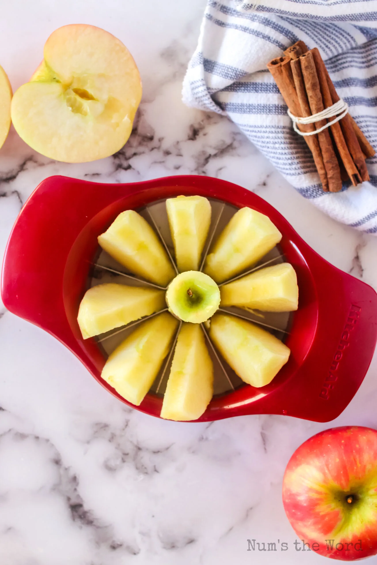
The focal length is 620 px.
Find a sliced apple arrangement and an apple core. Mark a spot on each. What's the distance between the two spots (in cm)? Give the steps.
Sliced apple arrangement: at (189, 304), depth: about 31.0 cm
Apple core: at (192, 296), depth: about 31.0 cm
Difference across the image: about 0.4 cm
Depth difference = 31.0 - 31.0 = 0.0 cm
Distance = sqrt(difference across the image^2 + depth difference^2) = sqrt(0.4^2 + 0.0^2) = 0.4 cm
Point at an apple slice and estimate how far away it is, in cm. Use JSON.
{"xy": [79, 96], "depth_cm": 33.3}
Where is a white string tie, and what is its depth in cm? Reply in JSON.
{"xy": [320, 117], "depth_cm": 32.6}
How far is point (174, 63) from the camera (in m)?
0.36
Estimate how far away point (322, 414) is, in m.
0.32
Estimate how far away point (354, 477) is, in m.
0.32
